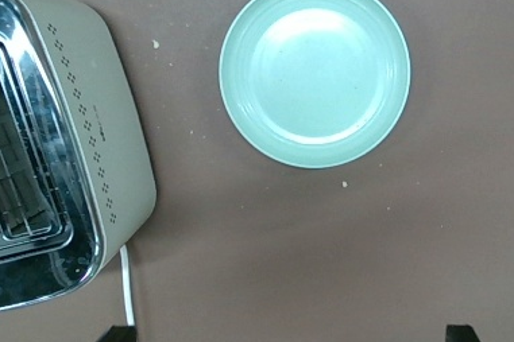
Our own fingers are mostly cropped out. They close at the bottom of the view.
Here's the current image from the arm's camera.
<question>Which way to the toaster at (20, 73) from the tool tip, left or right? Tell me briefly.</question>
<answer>From what I can see, left.</answer>
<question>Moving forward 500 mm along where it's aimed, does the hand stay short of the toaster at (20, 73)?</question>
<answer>no</answer>
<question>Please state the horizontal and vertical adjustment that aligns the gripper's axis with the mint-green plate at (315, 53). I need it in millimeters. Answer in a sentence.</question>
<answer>It's 3 mm left and 119 mm up in the gripper's frame.</answer>
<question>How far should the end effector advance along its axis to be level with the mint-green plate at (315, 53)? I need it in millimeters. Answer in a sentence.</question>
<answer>The mint-green plate at (315, 53) is 407 mm ahead.</answer>
